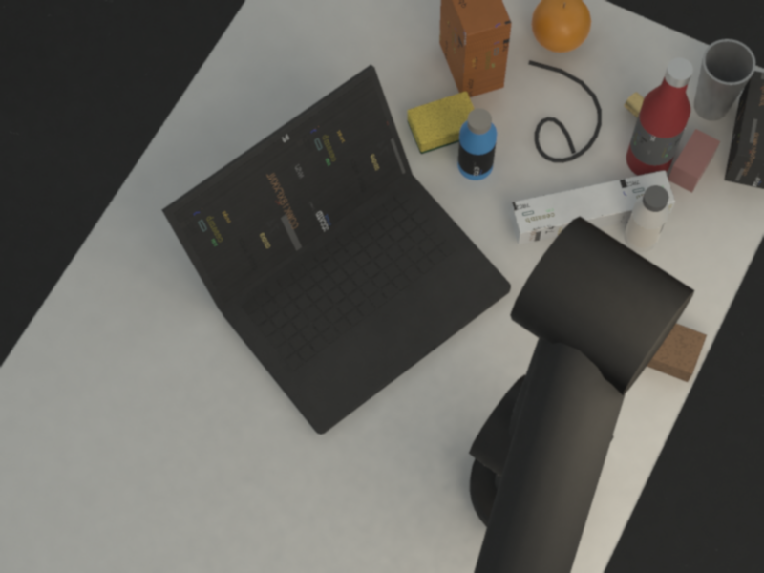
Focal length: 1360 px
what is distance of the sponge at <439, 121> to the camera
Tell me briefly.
Roughly 1.81 metres.
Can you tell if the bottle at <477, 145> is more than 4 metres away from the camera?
No
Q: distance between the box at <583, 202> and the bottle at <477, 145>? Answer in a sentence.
It's about 0.16 metres.
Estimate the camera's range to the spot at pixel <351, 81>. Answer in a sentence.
I'd estimate 1.65 metres.
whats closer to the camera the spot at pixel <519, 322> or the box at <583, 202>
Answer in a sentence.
The spot at pixel <519, 322> is closer to the camera.
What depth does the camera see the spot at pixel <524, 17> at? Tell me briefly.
1.90 metres, roughly.
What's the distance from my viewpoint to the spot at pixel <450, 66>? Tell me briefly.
Maybe 1.86 metres.
